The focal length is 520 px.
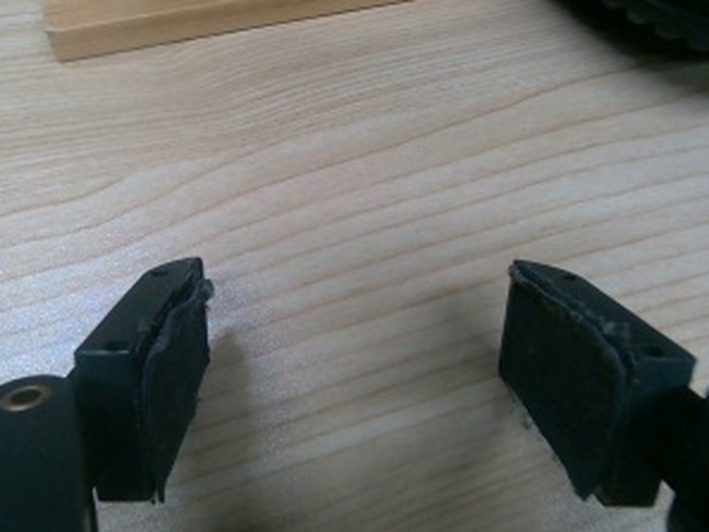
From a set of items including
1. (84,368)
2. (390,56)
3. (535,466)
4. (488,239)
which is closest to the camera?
(84,368)

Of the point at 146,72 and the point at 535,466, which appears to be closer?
the point at 535,466

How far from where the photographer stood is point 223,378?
0.354 ft

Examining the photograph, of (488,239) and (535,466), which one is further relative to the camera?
(488,239)

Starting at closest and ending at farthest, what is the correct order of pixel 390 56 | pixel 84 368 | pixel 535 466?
pixel 84 368 < pixel 535 466 < pixel 390 56

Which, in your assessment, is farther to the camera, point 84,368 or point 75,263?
point 75,263

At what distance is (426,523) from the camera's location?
0.328 feet

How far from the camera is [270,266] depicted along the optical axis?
121mm

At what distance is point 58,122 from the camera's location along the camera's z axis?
0.442ft

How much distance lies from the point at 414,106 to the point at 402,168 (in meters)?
0.023

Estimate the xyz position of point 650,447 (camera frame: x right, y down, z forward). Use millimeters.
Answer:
(39, 24, 72)

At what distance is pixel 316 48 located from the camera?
0.157m

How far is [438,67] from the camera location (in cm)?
15.8

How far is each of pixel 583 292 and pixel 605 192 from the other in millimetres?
69

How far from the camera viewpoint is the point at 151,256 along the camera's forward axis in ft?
0.390

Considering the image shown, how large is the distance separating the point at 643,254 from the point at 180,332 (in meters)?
0.113

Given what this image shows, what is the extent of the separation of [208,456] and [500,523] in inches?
2.28

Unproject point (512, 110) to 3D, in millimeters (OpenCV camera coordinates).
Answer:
(44, -44, 152)

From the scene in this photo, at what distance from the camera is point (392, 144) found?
0.142 m

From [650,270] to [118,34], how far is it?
15.5 centimetres

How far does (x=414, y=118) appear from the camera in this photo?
0.483 feet

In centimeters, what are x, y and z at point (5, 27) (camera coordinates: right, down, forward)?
(-10.9, -7.5, 15.1)

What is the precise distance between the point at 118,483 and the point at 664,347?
75 mm
